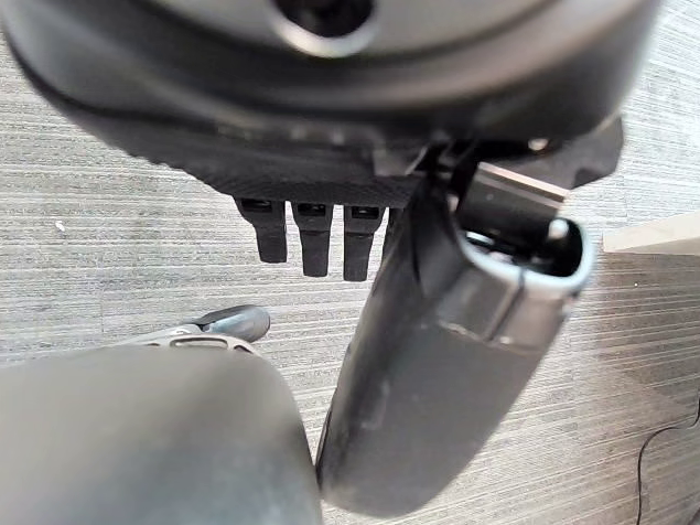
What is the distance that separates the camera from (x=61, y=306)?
542mm

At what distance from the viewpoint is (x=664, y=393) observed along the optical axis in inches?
33.16

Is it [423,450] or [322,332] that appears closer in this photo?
[423,450]

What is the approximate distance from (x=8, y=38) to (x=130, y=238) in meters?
0.604

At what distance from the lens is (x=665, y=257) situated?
89.8 centimetres

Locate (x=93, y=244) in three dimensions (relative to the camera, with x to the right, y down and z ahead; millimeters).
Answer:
(-410, -28, 562)

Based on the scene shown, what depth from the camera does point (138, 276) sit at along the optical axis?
1.876ft

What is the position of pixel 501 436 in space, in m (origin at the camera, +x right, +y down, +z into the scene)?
(0.332, 0.383, 0.714)

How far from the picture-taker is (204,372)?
160 mm

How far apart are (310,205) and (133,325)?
56.6 centimetres

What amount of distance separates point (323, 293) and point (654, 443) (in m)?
0.948

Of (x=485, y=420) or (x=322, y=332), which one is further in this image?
(x=322, y=332)

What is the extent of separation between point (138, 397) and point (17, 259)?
1.925 ft

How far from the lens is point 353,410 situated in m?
0.080

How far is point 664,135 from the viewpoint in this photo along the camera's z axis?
0.962 meters

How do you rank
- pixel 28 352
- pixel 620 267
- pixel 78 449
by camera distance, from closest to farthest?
1. pixel 78 449
2. pixel 28 352
3. pixel 620 267

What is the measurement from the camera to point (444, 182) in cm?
6.2

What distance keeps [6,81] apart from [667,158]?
5.008 ft

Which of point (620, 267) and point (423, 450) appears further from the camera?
point (620, 267)

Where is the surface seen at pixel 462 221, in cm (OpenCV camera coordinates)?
(2.0, -0.7, 6.1)

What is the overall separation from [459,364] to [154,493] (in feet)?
0.290

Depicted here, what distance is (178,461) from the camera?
10.1 centimetres

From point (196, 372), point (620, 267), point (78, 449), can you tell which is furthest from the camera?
point (620, 267)
